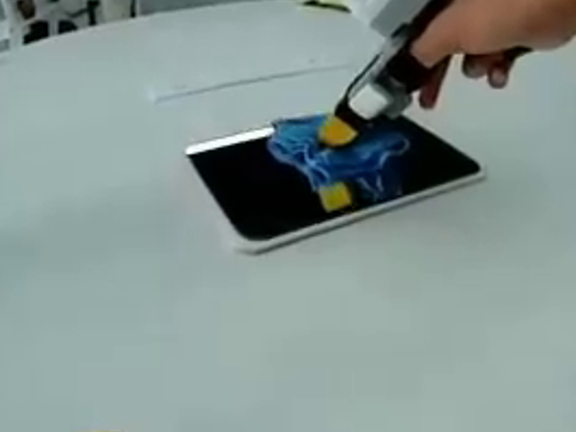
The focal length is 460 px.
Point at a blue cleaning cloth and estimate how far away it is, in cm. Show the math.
Location: (364, 163)
Endpoints: (268, 141), (396, 167)
Size in pixels = sqrt((396 - 268)^2 + (167 - 141)^2) = 131 px
Physical size: about 11.9 cm
Depth = focal length * physical size / size in pixels = 460 * 11.9 / 131 = 41.8 cm
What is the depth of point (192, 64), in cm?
64.0
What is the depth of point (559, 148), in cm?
48.5
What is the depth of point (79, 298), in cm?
26.9
